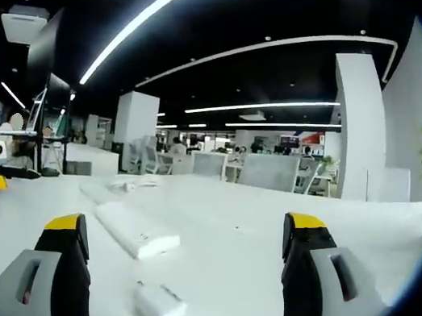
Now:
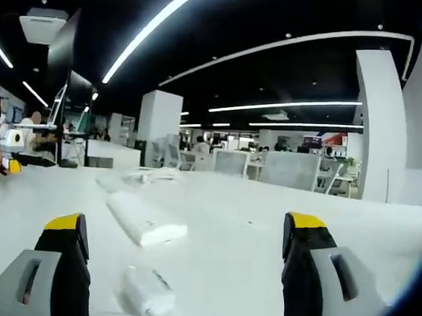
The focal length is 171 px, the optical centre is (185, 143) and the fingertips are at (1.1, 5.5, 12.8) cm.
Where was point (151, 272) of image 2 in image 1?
[159, 287]
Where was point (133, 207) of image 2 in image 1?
[123, 219]
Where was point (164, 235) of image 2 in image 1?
[159, 247]
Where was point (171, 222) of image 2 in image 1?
[164, 233]
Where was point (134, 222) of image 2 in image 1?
[128, 236]
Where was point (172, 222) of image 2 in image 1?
[165, 233]
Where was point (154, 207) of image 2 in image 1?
[144, 217]
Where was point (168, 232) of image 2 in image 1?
[162, 244]
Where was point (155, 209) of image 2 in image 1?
[145, 220]
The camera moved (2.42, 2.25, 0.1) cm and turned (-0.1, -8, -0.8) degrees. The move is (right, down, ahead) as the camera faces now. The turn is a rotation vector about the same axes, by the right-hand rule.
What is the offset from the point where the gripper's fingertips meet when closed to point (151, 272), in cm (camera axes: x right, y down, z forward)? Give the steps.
Same point in image 1: (159, 287)
Lens distortion: large, but it has little effect on this depth
With the camera's turn undone = (159, 287) rotated by (0.1, 8, 0.8) degrees = (181, 285)
Shift in x = 181 - 151 = 30 px
Pixels from centre = 181 - 185 = -4 px
Depth = (focal length * move right - pixels from centre * move ahead) / shift = (171 * 2.42 - (-4) * 0.1) / 30 = (413.82 - (-0.4)) / 30 = 414.22 / 30 = 13.8 cm
Right of the camera: about -3.6 cm
Down from the camera: about 13.6 cm
From the fingertips = (right, down, depth) - fingertips = (-3.6, 13.6, 13.8) - (1.1, 5.5, 12.8) = (-4.7, 8.1, 1.0) cm
Between the fingers? no
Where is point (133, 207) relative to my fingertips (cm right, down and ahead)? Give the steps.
Same point in image 1: (123, 219)
Lens distortion: too large to triangulate
Depth by eye: about 32.0 cm
Right of the camera: about -10.7 cm
Down from the camera: about 13.2 cm
From the fingertips = (right, down, depth) - fingertips = (-10.7, 13.2, 32.0) - (1.1, 5.5, 12.8) = (-11.8, 7.7, 19.2) cm
Between the fingers? no
